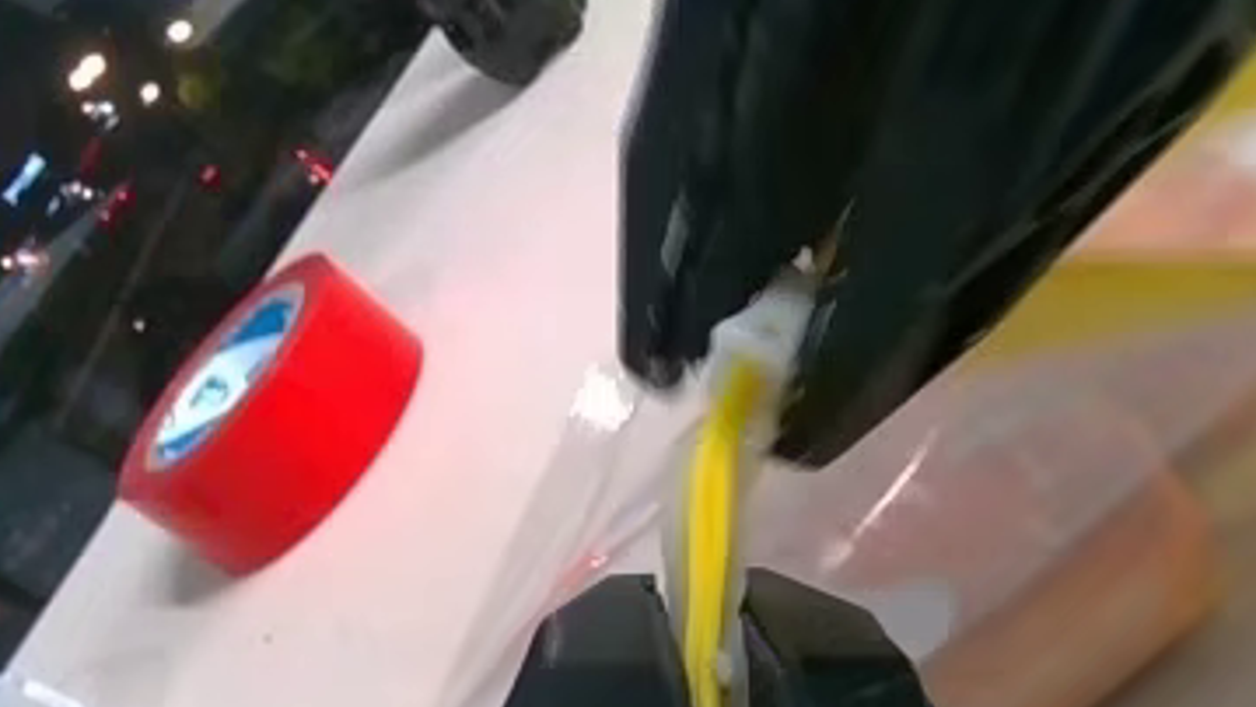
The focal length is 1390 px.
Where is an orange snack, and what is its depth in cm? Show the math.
Position in the image: (1075, 614)
Edges: (1044, 571), (1131, 676)
Apparent size = sqrt((1131 - 1044)^2 + (676 - 571)^2) = 136 px
True size: about 1.7 cm
Distance from the camera = focal length * true size / apparent size = 1390 * 1.7 / 136 = 17.4 cm
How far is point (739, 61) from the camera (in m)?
0.086
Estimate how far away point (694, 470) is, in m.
0.087
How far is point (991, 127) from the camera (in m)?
0.079
